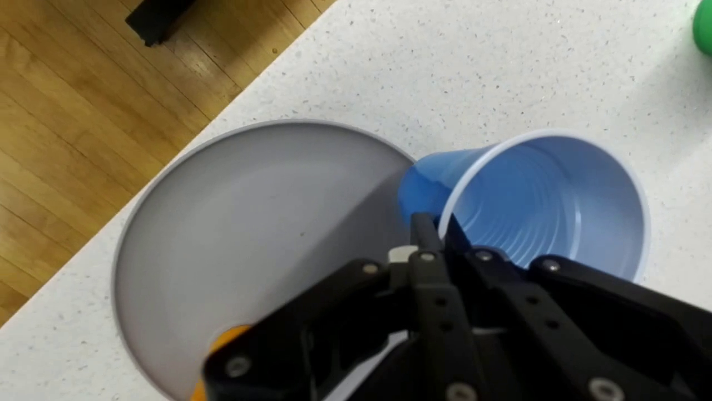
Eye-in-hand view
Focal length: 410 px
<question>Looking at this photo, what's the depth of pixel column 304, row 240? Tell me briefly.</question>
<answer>Around 315 mm.</answer>
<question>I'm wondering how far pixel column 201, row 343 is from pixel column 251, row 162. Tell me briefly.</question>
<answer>approx 153 mm</answer>
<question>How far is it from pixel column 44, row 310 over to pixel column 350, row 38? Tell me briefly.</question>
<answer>Approximately 290 mm.</answer>
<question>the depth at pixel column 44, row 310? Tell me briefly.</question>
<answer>290 mm or so.</answer>
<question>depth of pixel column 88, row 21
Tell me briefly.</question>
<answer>961 mm, roughly.</answer>
